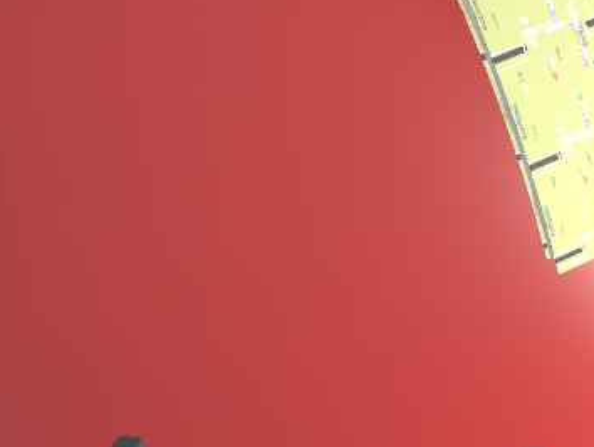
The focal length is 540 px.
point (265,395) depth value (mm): 301
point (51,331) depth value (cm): 29.0
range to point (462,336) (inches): 11.1
